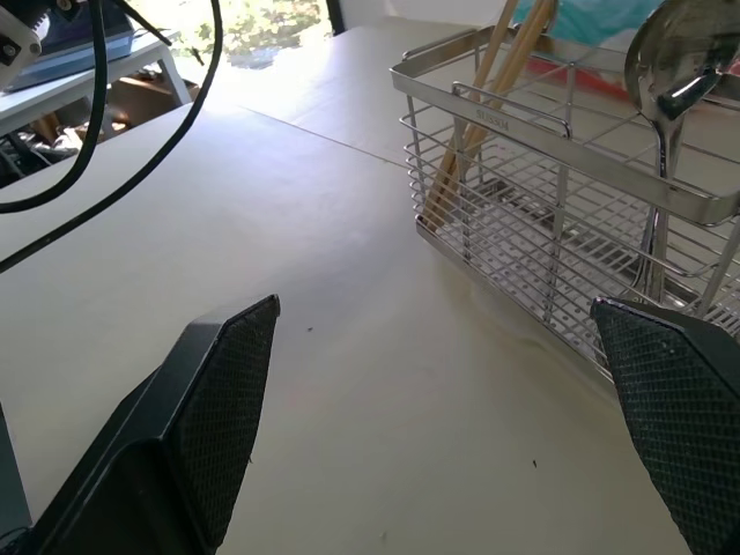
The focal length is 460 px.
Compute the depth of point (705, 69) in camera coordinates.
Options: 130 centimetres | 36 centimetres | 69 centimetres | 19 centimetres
19 centimetres
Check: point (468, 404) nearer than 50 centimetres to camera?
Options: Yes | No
Yes
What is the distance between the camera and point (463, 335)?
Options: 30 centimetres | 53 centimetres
30 centimetres
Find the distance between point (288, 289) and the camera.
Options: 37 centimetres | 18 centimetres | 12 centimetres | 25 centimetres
37 centimetres
